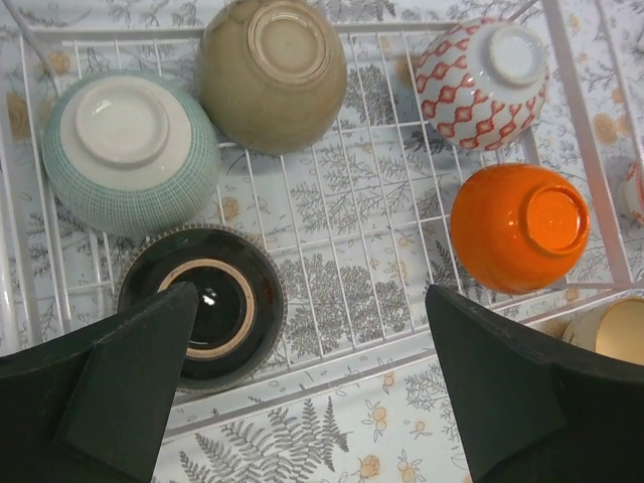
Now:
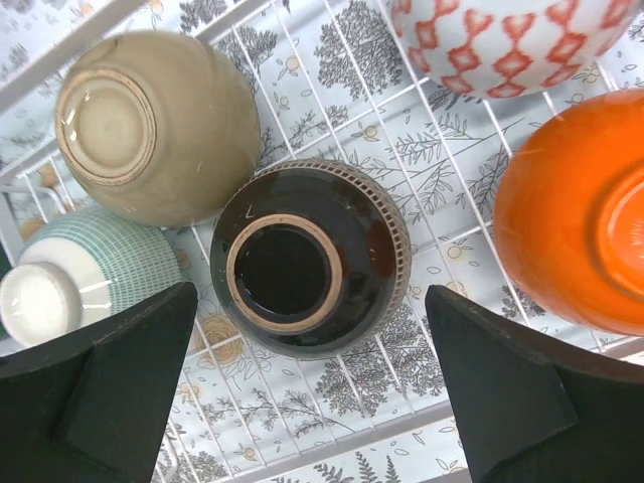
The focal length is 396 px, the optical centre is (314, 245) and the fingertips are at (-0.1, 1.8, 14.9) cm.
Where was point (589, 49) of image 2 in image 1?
[511, 136]
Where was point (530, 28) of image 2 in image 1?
[500, 111]
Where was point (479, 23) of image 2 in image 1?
[480, 98]
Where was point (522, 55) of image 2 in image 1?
[491, 123]
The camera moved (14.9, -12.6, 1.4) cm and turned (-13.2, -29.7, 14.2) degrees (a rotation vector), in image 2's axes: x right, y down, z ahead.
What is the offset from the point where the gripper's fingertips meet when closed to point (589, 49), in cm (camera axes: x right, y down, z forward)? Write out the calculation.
Same point in image 1: (511, 136)
Lens distortion: small
With the camera's turn undone = (511, 136) rotated by (13.2, 29.7, -14.2) degrees = (891, -208)
Parallax in x = 891 - 589 = 302 px
Pixels from centre = 891 - 314 = 577 px
Depth = (focal length × move right - pixels from centre × move ahead) / parallax = (396 × 14.9 - 577 × 1.4) / 302 = (5900.4 - 807.8) / 302 = 5092.6 / 302 = 16.9 cm
Right of the camera ≈ 11.9 cm
Down from the camera ≈ -8.5 cm
Offset = (right, down, depth) - fingertips = (11.9, -8.5, 16.9) - (-0.1, 1.8, 14.9) = (12.0, -10.3, 2.0) cm
Between the fingers? no
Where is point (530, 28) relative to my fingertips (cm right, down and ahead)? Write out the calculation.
Same point in image 1: (500, 111)
Lens distortion: small
With the camera's turn undone = (500, 111) rotated by (13.2, 29.7, -14.2) degrees = (856, -244)
Parallax in x = 856 - 530 = 326 px
Pixels from centre = 856 - 314 = 542 px
Depth = (focal length × move right - pixels from centre × move ahead) / parallax = (396 × 14.9 - 542 × 1.4) / 326 = (5900.4 - 758.8) / 326 = 5141.6 / 326 = 15.8 cm
Right of the camera ≈ 8.8 cm
Down from the camera ≈ -8.8 cm
Offset = (right, down, depth) - fingertips = (8.8, -8.8, 15.8) - (-0.1, 1.8, 14.9) = (8.9, -10.6, 0.9) cm
Between the fingers? no
